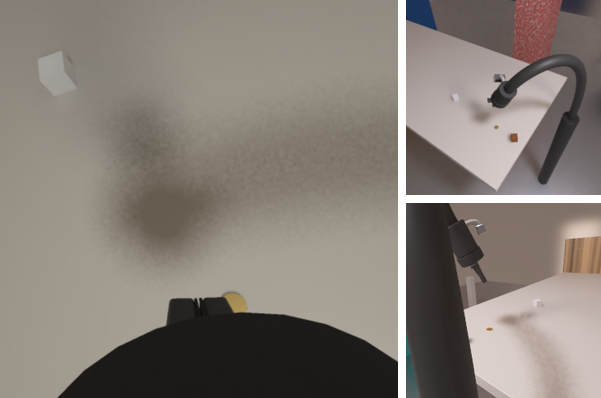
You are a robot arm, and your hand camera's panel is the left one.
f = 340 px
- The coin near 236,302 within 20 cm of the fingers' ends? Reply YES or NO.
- YES
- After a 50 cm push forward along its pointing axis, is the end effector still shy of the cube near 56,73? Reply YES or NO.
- NO
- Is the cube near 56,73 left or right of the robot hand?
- Left
